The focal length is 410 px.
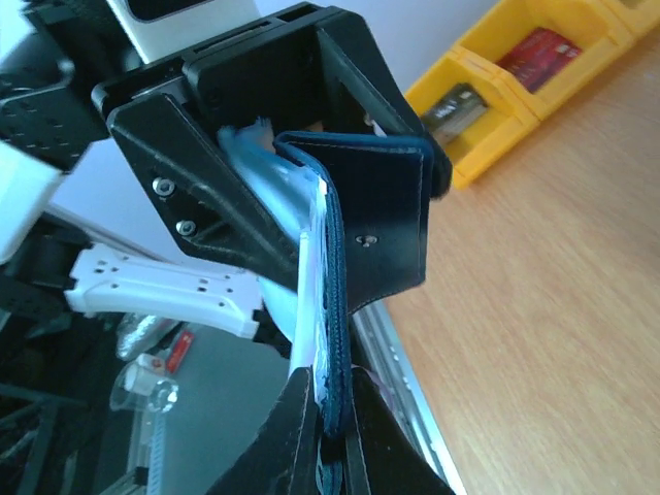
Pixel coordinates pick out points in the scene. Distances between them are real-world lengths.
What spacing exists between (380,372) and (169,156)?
1.416 feet

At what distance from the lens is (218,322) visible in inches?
17.50

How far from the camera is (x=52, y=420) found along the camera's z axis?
2998 mm

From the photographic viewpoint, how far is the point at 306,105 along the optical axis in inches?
6.90

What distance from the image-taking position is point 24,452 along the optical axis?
2828mm

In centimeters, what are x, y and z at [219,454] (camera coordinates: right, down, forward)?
(-16.5, 32.1, 61.6)

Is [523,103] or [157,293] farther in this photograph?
[523,103]

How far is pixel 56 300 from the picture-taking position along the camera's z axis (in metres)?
0.398

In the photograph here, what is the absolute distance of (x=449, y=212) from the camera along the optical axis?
1.760 ft

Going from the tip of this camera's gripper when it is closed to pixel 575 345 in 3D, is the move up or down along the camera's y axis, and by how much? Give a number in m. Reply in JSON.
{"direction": "down", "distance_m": 0.058}

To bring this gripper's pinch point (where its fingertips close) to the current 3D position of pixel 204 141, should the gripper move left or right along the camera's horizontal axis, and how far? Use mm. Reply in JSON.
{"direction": "left", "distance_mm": 38}

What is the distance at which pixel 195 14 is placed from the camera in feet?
0.498

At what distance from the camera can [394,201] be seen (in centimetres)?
12.1

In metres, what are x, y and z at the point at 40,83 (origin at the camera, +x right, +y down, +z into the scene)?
(-0.148, -0.083, 0.207)

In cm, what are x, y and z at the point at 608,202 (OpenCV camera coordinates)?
(28.1, -4.2, 40.0)

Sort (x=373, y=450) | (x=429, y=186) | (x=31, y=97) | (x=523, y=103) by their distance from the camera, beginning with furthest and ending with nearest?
1. (x=523, y=103)
2. (x=31, y=97)
3. (x=429, y=186)
4. (x=373, y=450)

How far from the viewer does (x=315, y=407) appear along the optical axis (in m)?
0.072

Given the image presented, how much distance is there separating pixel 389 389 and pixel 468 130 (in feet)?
1.220

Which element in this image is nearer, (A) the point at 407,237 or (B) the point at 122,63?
(A) the point at 407,237

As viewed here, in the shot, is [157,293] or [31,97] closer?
[31,97]

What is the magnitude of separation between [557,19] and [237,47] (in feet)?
1.777

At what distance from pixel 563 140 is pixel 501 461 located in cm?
35.4

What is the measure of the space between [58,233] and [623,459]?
54.2 centimetres

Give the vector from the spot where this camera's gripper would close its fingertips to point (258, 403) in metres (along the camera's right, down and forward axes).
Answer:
(-0.104, 0.206, 0.514)

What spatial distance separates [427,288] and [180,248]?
390mm

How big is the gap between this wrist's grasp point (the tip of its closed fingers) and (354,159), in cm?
6.2

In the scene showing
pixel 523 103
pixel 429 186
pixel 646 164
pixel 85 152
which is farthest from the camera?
pixel 523 103
